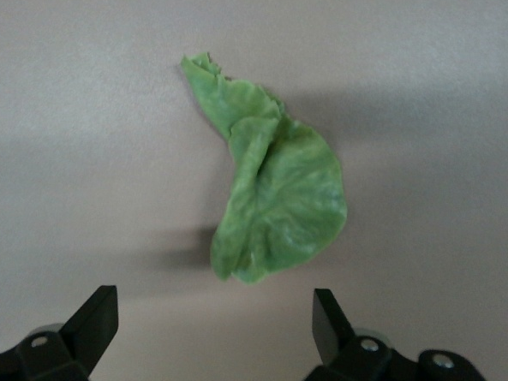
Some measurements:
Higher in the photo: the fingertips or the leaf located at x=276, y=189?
The leaf located at x=276, y=189
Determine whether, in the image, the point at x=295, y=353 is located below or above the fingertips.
Below
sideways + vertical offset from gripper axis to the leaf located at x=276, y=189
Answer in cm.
Right 3.5 cm / up 5.2 cm
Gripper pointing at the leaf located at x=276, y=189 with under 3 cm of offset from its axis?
No
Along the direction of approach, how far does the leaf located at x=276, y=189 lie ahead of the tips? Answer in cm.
About 4.9 cm
